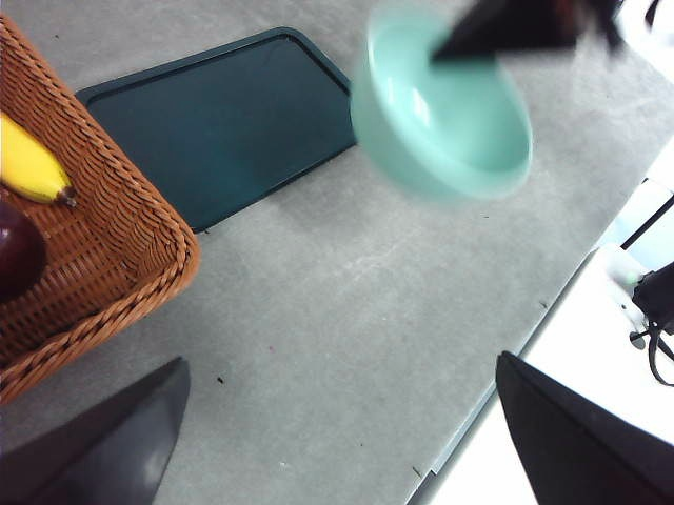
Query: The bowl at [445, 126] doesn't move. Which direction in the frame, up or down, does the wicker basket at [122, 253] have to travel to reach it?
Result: up
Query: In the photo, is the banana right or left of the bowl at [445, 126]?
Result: left
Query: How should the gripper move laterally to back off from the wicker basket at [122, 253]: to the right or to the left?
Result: right
